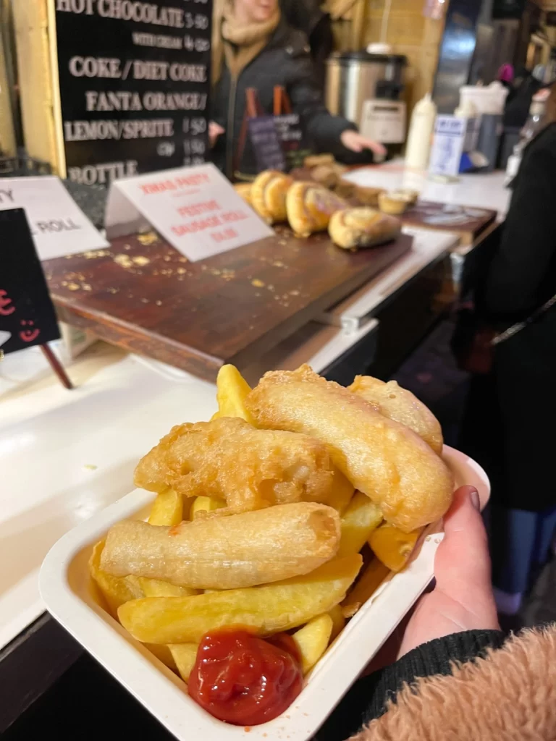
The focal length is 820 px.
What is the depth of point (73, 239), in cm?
104.1
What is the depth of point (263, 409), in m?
0.701
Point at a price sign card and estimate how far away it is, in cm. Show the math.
Position in the image: (184, 211)
Endpoints: (109, 197), (272, 230)
Size in pixels = sqrt((272 - 109)^2 + (230 - 197)^2) = 166 px
Actual size ≈ 22.0 cm
Depth = focal length * actual size / size in pixels = 820 * 22.0 / 166 = 108.7 cm
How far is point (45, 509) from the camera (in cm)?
75.4
